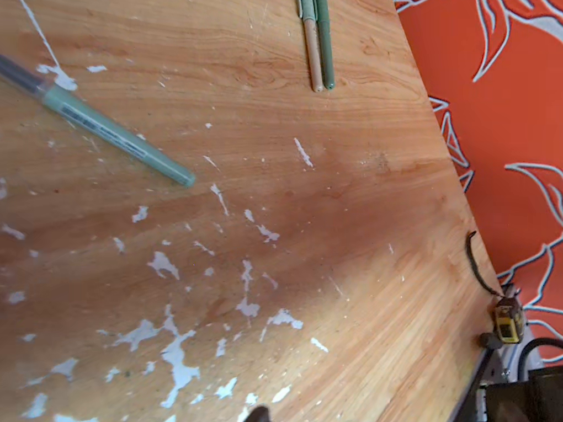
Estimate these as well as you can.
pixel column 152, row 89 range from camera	0.267 m.
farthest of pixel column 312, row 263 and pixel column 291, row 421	Pixel column 312, row 263.
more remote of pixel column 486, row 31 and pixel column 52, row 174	Pixel column 486, row 31.
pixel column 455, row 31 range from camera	0.637 m.
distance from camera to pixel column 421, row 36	0.683 m.
